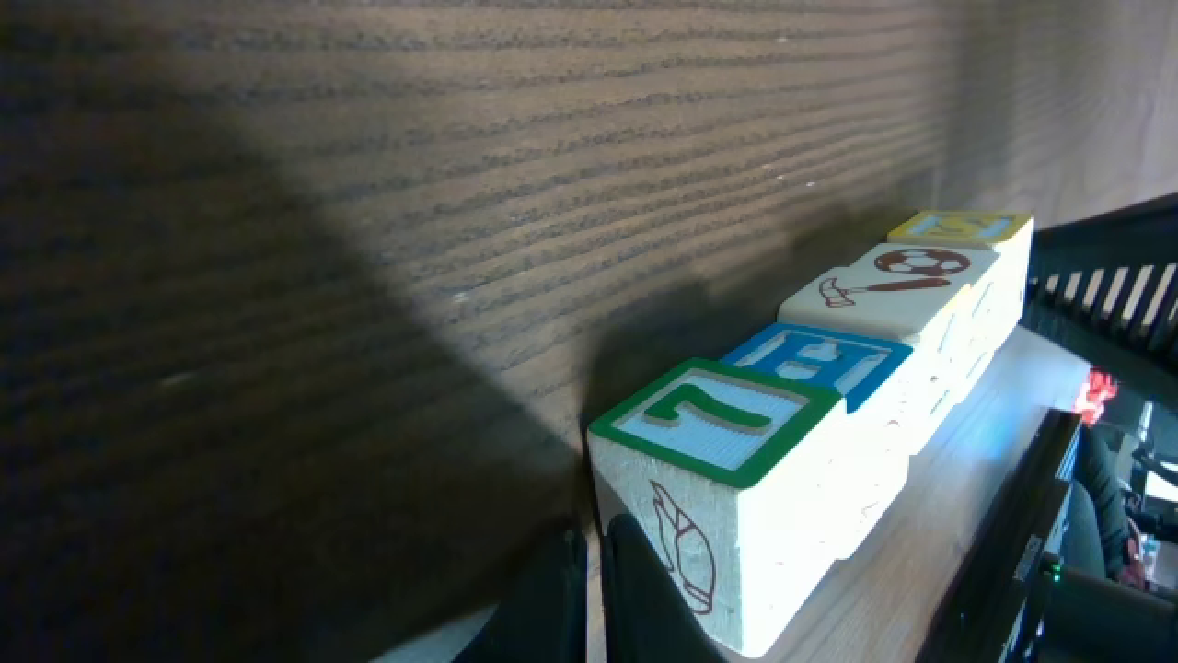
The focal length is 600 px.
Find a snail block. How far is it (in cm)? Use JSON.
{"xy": [718, 452], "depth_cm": 8.4}
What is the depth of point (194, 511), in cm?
5.9
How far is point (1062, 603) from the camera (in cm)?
33.2
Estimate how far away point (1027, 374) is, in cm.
38.0
